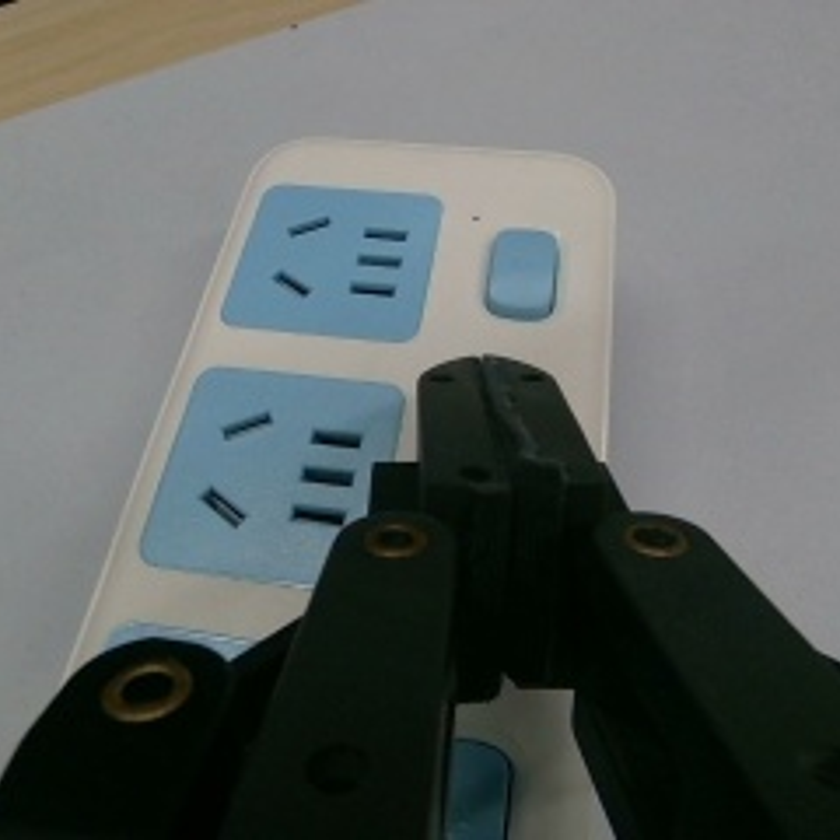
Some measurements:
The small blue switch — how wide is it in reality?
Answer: 12 millimetres
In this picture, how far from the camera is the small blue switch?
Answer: 127 millimetres
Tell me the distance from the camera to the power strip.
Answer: 130 millimetres
